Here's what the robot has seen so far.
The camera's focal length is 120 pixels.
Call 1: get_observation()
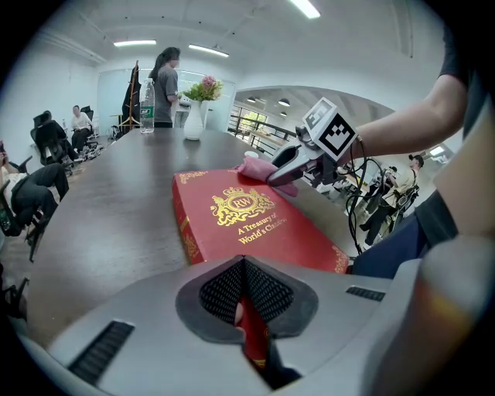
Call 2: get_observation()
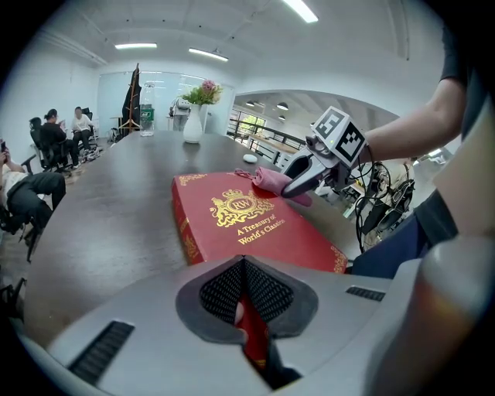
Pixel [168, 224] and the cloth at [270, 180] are 8 in apart.
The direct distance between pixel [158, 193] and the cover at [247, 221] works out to 8 in.
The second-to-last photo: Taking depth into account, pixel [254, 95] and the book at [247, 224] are 226 in apart.
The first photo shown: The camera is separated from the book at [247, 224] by 6 in.
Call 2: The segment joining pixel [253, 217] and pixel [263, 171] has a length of 4 in.
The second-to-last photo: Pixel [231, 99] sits 145 in from the camera.
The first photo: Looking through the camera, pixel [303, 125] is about 7 in away.
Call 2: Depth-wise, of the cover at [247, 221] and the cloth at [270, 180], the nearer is the cover.
